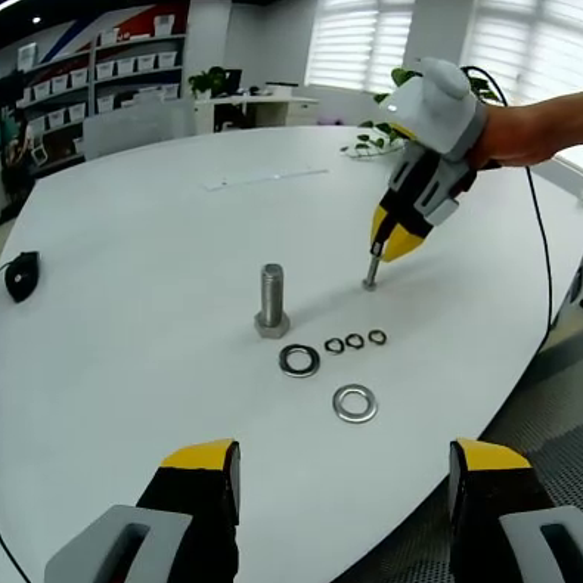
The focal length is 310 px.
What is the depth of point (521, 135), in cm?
21.0
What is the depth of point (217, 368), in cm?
24.9
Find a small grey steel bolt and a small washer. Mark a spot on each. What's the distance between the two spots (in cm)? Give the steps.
Small grey steel bolt: pixel (272, 322), depth ~ 27.9 cm
Small washer: pixel (354, 418), depth ~ 23.3 cm
Offset across the image ~ 10.3 cm
Depth offset = 27.9 - 23.3 = 4.6 cm
Distance = sqrt(offset across the image**2 + depth offset**2) = sqrt(10.3**2 + 4.6**2) = 11.3 cm
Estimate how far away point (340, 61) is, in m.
2.93
